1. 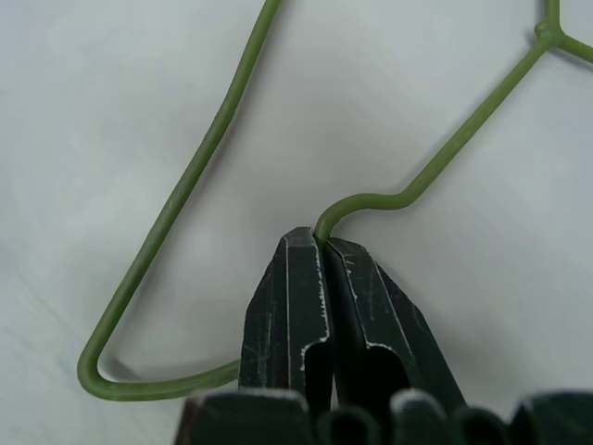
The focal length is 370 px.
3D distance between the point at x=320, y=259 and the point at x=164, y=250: 0.05 metres
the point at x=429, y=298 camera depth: 0.10 metres
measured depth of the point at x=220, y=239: 0.11 metres
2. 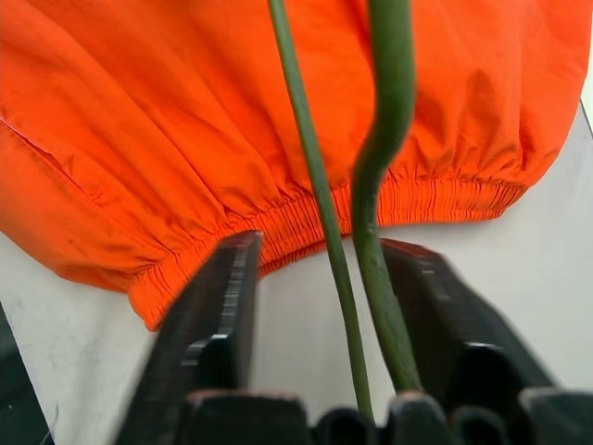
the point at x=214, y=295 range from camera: 0.07 metres
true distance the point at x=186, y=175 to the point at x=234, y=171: 0.02 metres
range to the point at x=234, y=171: 0.14 metres
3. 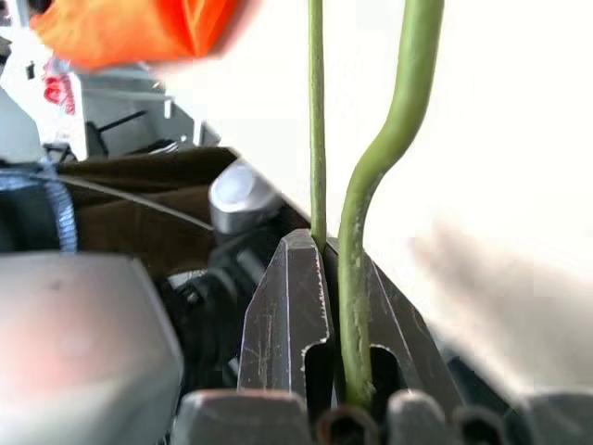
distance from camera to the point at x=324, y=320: 0.06 metres
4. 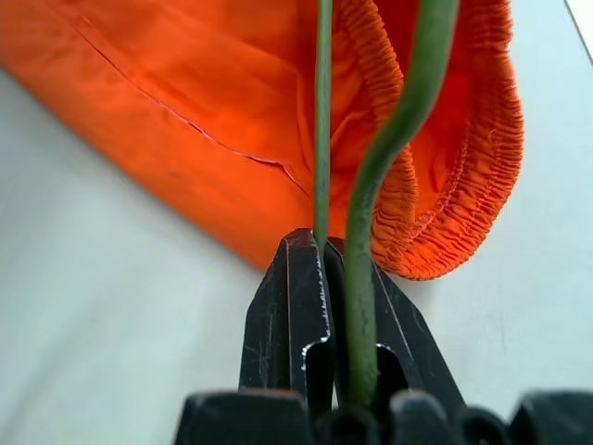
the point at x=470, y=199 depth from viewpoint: 0.15 metres
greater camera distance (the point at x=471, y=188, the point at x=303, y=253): the point at x=471, y=188
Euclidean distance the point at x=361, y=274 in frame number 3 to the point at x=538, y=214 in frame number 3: 0.08 metres
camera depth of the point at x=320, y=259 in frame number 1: 0.08 metres
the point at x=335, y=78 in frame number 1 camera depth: 0.12 metres
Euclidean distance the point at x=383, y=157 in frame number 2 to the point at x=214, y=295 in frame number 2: 0.04 metres
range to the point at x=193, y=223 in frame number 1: 0.11 metres
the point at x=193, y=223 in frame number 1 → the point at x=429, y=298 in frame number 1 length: 0.07 metres
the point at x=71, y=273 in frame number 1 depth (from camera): 0.10 metres
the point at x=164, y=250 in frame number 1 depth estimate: 0.10 metres
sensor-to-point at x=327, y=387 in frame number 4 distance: 0.06 metres
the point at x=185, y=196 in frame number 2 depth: 0.14 metres
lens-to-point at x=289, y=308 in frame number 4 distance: 0.06 metres
